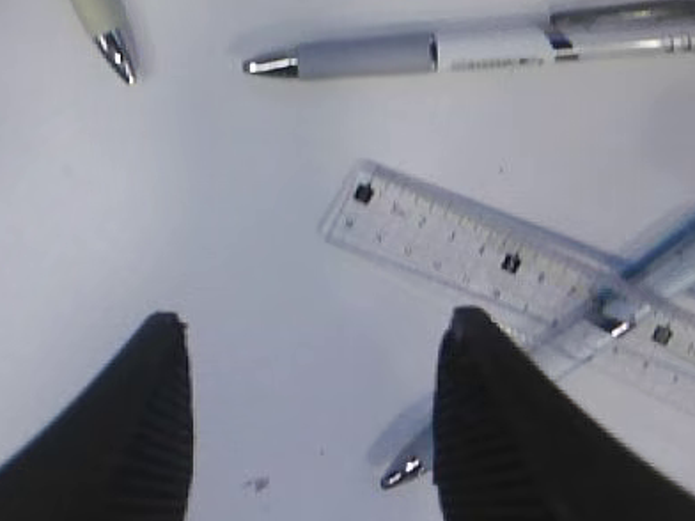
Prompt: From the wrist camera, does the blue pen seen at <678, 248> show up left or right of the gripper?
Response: To bring the tool in line with the blue pen seen at <678, 248>, nudge it right.

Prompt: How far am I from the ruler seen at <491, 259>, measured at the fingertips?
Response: The gap from the gripper tips to the ruler seen at <491, 259> is around 156 mm.

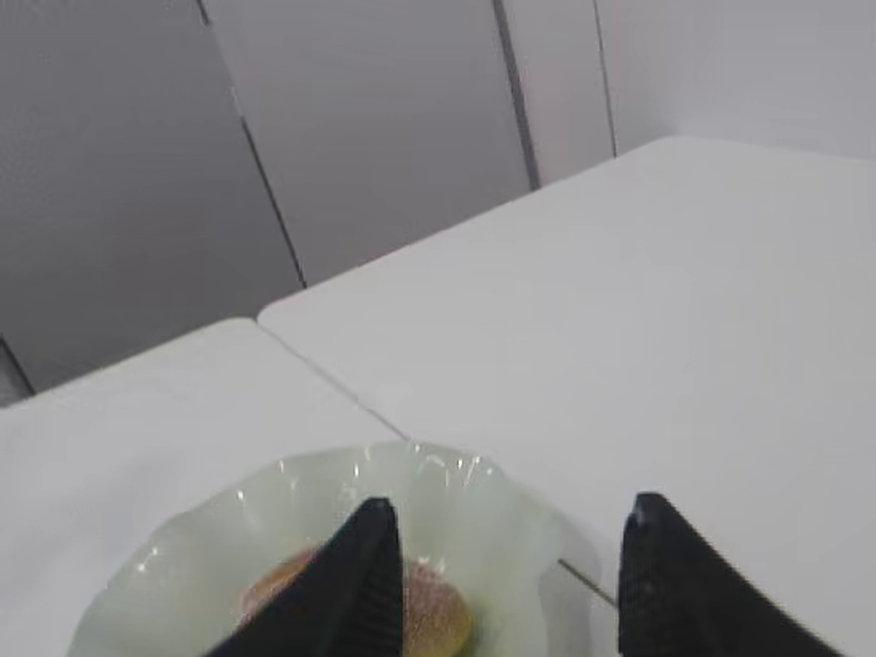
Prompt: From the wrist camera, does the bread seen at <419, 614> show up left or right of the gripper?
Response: To bring the tool in line with the bread seen at <419, 614>, nudge it left.

